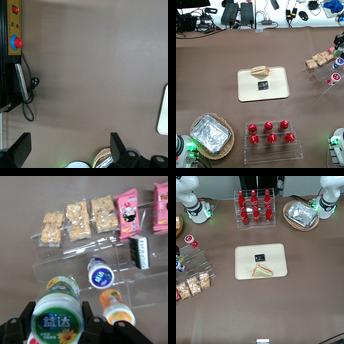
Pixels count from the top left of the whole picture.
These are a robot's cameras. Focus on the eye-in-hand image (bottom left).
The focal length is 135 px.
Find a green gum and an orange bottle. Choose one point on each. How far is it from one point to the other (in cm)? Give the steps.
Green gum: at (57, 317), depth ≈ 13.0 cm
Orange bottle: at (113, 308), depth ≈ 25.0 cm
Difference in the image plane ≈ 10.1 cm
Depth difference = 25.0 - 13.0 = 12.0 cm
Straight-line distance = sqrt(difference in the image plane^2 + depth difference^2) = sqrt(10.1^2 + 12.0^2) = 15.7 cm
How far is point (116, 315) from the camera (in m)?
0.246
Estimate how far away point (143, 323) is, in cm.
50.7
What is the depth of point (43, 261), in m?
0.475
